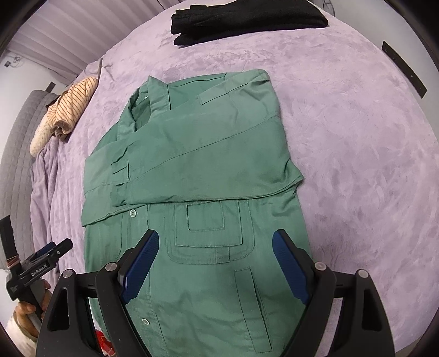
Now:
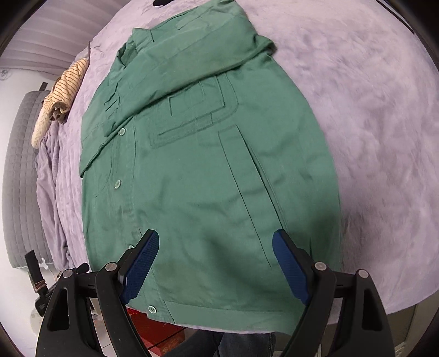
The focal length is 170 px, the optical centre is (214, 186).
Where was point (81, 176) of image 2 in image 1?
[83, 226]
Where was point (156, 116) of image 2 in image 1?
[172, 220]
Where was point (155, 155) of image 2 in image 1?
[173, 266]
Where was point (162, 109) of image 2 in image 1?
[179, 216]
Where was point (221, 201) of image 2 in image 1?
[229, 319]
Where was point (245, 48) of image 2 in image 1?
[274, 176]
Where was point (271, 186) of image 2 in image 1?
[266, 315]
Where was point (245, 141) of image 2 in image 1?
[254, 283]
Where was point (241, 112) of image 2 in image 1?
[256, 257]
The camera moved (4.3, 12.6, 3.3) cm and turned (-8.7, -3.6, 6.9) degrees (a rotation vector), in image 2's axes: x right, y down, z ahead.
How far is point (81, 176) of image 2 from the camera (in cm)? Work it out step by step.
Match in image 1: (83, 226)
Lens distortion: too large to triangulate
Depth by eye ≈ 36.7 cm
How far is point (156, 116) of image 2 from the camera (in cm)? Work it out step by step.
Match in image 1: (172, 220)
Lens distortion: too large to triangulate
Depth by eye ≈ 22.8 cm
